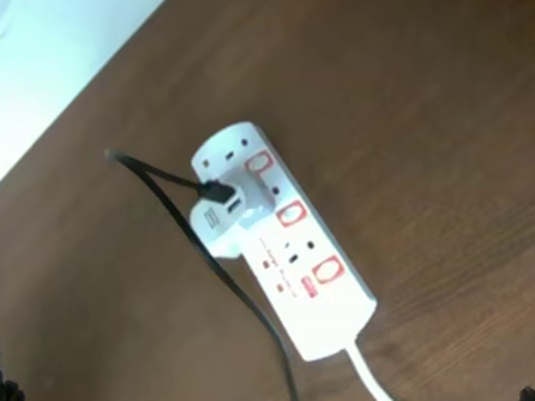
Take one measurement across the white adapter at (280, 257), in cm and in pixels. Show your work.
Physical span ≈ 20.9 cm
Opposite edges: (203, 144), (344, 349)
Apparent span = sqrt((344 - 203)^2 + (349 - 144)^2) = 249 px
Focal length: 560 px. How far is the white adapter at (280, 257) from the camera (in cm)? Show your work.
Distance from the camera = focal length * physical span / apparent span = 560 * 20.9 / 249 = 47.0 cm
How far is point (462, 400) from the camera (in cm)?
37.4
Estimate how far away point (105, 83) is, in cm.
61.3
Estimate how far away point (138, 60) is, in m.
0.596
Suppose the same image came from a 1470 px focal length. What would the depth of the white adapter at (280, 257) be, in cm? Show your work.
Distance from the camera = focal length * physical span / apparent span = 1470 * 20.9 / 249 = 123.4 cm
